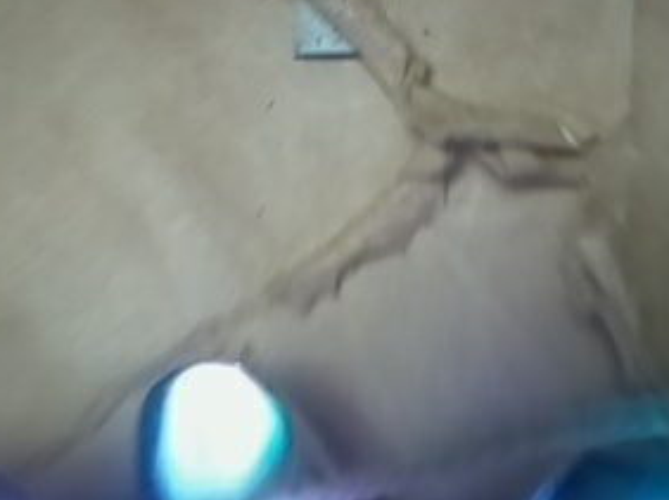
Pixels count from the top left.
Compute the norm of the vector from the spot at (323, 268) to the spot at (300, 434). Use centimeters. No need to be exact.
2
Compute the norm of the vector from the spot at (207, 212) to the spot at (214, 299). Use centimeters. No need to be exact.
1
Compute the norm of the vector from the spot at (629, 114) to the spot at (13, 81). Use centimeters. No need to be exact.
7
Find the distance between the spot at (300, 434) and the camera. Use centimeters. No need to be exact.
8
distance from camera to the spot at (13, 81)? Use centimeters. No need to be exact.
9
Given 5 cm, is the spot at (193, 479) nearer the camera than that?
nope
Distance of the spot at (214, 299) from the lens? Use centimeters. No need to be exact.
9
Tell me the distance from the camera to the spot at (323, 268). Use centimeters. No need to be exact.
9
